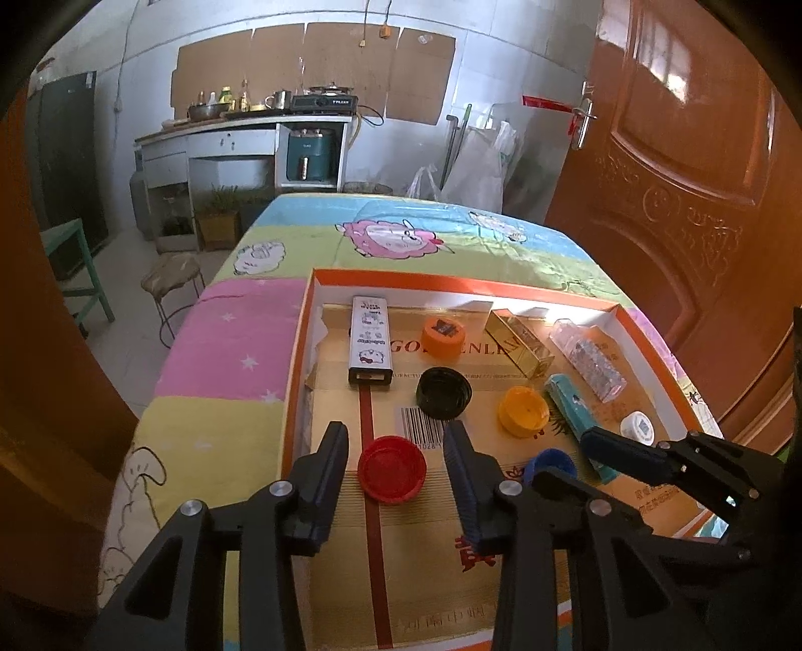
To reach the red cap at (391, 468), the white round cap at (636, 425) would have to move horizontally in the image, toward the left.
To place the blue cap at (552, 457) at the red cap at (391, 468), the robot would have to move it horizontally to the left in the image.
